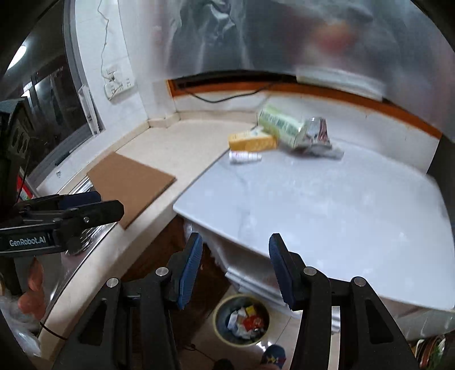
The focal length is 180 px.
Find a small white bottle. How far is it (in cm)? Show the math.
Pixel: (244, 156)
Edges: (228, 156), (261, 159)
Size in the image = sqrt((261 - 228)^2 + (159 - 156)^2) = 33 px
True size ≈ 7.4 cm
Depth = focal length * true size / size in the image = 180 * 7.4 / 33 = 40.4 cm
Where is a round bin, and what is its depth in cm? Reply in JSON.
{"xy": [242, 320], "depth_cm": 69.1}
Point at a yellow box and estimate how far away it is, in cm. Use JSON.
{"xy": [253, 141], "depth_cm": 39.1}
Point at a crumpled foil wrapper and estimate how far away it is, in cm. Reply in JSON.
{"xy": [316, 134], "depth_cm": 37.8}
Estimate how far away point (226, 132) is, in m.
0.523
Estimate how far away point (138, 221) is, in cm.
31.5
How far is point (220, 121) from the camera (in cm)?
60.0
